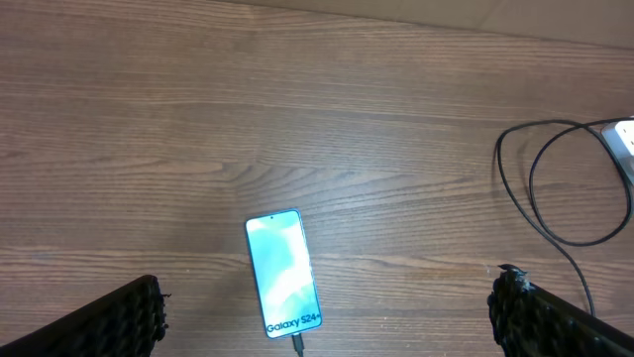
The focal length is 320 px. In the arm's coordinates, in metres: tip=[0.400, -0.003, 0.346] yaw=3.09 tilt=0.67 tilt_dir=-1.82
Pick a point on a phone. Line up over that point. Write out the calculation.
Phone: pixel (275, 238)
Where the gripper would land: (276, 253)
Offset right in the image: about -0.002 m
Offset up in the image: about 0.020 m
Image right, in the arm's axes = (cos(yaw), sin(yaw)) = (cos(3.09), sin(3.09)) = (-0.999, 0.052)
Image up, in the arm's axes = (-sin(yaw), cos(yaw)) = (-0.052, -0.999)
Move = offset right * image right + offset up * image up = -0.002 * (-0.999, 0.052) + 0.020 * (-0.052, -0.999) = (0.001, -0.020) m
New position = tip + move = (0.400, -0.003) + (0.001, -0.020) = (0.401, -0.023) m
Distance to move = sqrt(0.001^2 + (-0.020)^2) = 0.02002 m
Lined up before moving (within 0.02 m)? 0.02002 >= 0.02, so no
